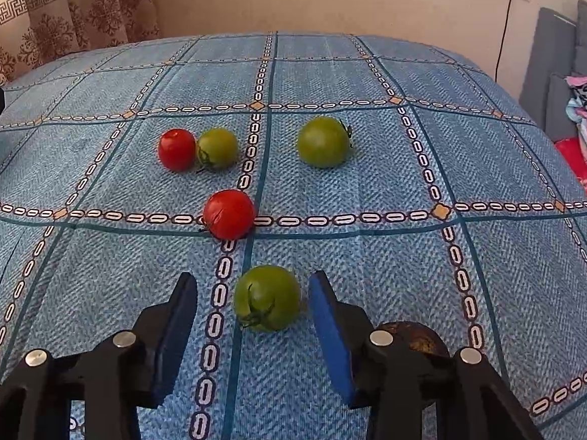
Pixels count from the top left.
Query: Looking at the picture, what's the actual width of the red tomato near 175,146? I need it in meters. Format: JSON
Result: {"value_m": 0.026}
Query: Looking at the picture, what's the actual width of the green tomato near 268,291? I need it in meters. Format: JSON
Result: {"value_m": 0.027}
Query: Farther one, the red tomato near 175,146 or the green tomato near 268,291? Format: JSON
Result: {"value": "red tomato"}
